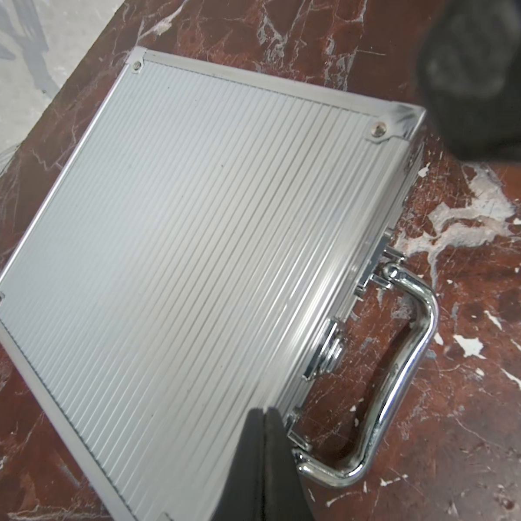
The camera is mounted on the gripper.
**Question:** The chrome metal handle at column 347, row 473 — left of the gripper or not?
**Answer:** No.

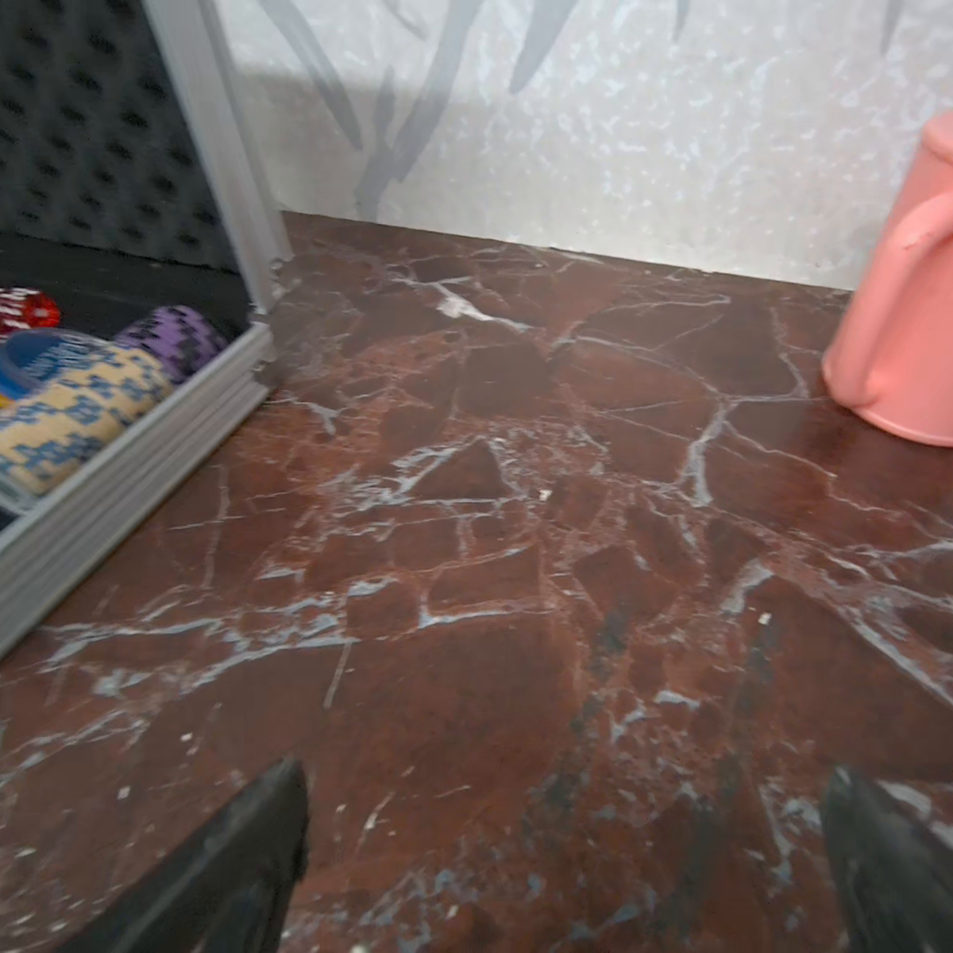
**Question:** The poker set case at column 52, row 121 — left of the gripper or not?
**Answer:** Yes.

